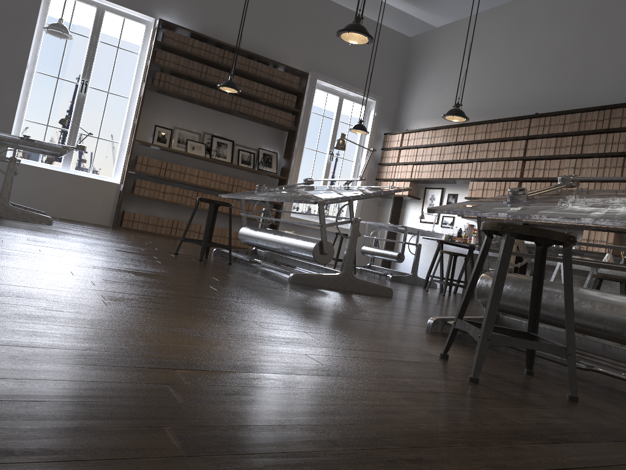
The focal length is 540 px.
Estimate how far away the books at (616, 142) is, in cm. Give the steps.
Endpoints: (617, 132), (614, 152)
True size ≈ 21.8 cm
Size in pixels = √((617 − 614)² + (152 − 132)²) = 20 px
Distance = focal length × true size ÷ size in pixels = 540 × 21.8 ÷ 20 = 588.6 cm
